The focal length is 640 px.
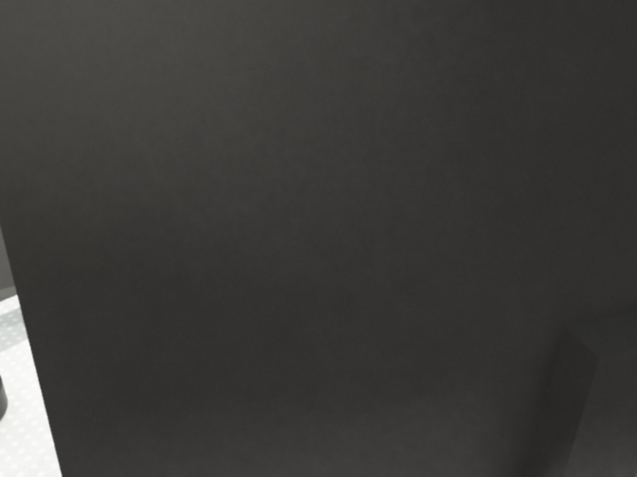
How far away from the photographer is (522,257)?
0.29 m

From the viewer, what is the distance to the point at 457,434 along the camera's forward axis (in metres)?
0.34

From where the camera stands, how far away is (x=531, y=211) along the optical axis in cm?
27.9

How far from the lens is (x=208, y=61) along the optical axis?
7.89 inches

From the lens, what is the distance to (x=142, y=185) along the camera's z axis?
21.2 cm

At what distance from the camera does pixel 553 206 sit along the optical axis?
282 mm

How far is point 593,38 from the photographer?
0.25 metres

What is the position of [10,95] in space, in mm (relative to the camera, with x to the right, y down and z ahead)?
(-90, -42, 185)

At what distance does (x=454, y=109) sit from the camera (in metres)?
0.24

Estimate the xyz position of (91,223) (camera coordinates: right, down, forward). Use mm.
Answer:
(-76, -5, 212)

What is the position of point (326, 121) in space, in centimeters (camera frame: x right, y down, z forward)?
(0.3, -4.1, 22.5)

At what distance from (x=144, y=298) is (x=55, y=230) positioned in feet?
0.14

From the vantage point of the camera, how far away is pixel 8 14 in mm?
176

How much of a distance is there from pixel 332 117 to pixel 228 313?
8.6 cm
